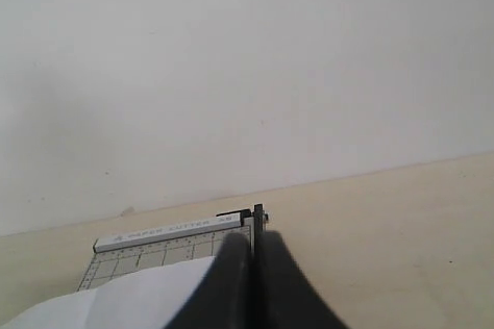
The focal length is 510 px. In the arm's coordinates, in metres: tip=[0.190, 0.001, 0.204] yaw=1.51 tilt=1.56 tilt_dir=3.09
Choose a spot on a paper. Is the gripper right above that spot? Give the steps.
Paper: at (82, 327)
Where the gripper would land: below the picture
Offset right in the picture ~ -0.190 m
Offset up in the picture ~ 0.261 m
Picture right, in the arm's axes = (cos(yaw), sin(yaw)) = (cos(1.51), sin(1.51)) = (0.061, 0.998)
Picture up, in the arm's axes = (-sin(yaw), cos(yaw)) = (-0.998, 0.061)
Move = offset right * picture right + offset up * picture up = -0.190 * (0.061, 0.998) + 0.261 * (-0.998, 0.061) = (-0.272, -0.174) m
New position = tip + move = (0.190, 0.001) + (-0.272, -0.174) = (-0.082, -0.173) m
Distance to move = sqrt((-0.272)**2 + (-0.174)**2) = 0.323 m
Lined up (within 0.02 m)? 0.323 >= 0.02, so no
